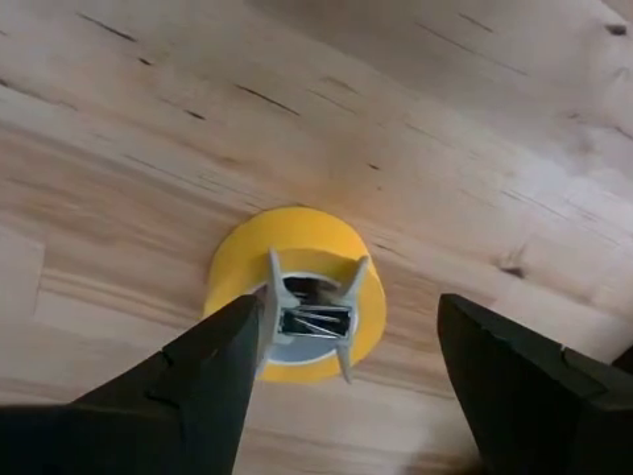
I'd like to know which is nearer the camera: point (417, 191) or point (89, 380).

point (417, 191)

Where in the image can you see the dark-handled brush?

not in this picture

